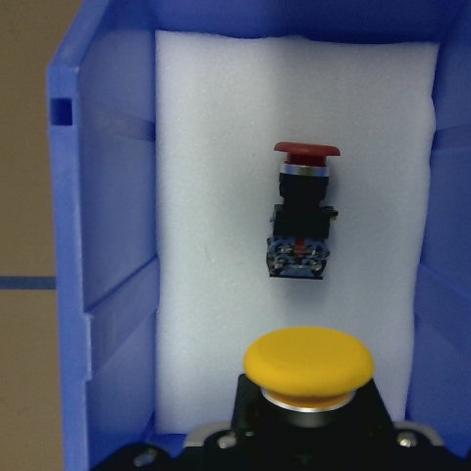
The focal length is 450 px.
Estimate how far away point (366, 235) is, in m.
0.294
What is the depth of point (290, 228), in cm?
26.1
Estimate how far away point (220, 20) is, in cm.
26.5
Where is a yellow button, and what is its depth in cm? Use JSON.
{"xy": [305, 365], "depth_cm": 13.6}
